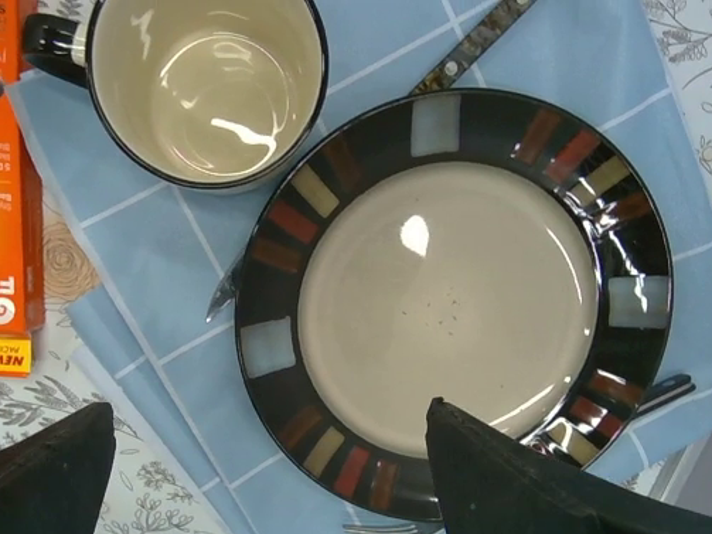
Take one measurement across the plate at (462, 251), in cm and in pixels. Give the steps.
Physical size ≈ 22.1 cm
Opposite edges: (242, 371), (659, 222)
Apparent size = √((659 - 242)² + (371 - 222)²) = 443 px
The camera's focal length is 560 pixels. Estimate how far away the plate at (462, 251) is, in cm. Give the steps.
Depth = focal length × physical size / apparent size = 560 × 22.1 / 443 = 27.9 cm
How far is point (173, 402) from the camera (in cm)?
31.2
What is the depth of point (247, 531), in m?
0.33
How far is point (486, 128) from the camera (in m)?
0.27
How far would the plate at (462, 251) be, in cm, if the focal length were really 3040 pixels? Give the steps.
Depth = focal length × physical size / apparent size = 3040 × 22.1 / 443 = 151.7 cm
